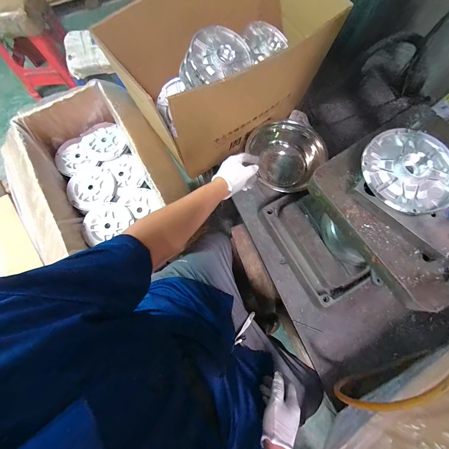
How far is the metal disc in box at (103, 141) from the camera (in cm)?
74.0
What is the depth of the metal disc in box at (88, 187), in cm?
69.6
